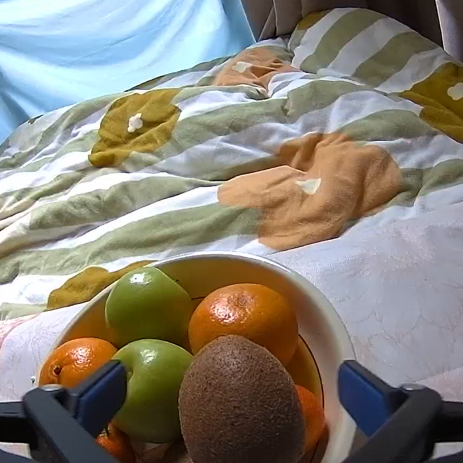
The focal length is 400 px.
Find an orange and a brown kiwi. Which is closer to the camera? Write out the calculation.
Orange: pixel (244, 318), depth ≈ 19.7 cm
Brown kiwi: pixel (241, 407), depth ≈ 12.0 cm
Compare the depths: 12.0 < 19.7
Answer: brown kiwi
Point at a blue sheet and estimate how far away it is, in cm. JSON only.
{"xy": [85, 23], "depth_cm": 111.6}
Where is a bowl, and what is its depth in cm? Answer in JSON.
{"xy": [335, 333], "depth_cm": 19.4}
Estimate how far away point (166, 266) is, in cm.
26.2
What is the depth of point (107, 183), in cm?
75.4
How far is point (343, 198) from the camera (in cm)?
54.2
